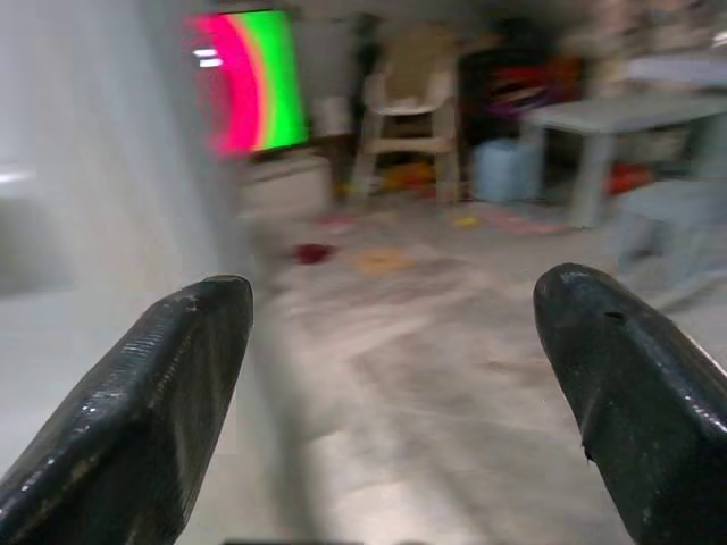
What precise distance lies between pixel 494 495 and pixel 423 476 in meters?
0.15

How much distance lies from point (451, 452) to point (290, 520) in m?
0.37

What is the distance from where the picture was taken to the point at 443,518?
0.90 m

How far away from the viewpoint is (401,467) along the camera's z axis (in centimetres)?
99.8

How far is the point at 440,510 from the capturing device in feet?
2.98

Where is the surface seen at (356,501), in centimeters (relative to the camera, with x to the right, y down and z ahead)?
(-2.4, 46.7, 94.0)

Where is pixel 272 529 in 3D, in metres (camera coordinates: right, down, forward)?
(-0.188, 0.506, 0.905)

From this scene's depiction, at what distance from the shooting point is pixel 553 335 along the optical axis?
3.63 inches

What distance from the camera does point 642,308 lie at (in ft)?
0.26

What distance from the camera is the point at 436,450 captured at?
1.03 metres

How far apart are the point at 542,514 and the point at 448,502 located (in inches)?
7.03

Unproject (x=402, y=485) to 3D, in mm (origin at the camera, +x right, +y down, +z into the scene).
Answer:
(73, 444, 961)

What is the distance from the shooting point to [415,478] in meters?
0.97

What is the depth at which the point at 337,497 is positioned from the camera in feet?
3.12

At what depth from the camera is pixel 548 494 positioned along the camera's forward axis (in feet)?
3.01
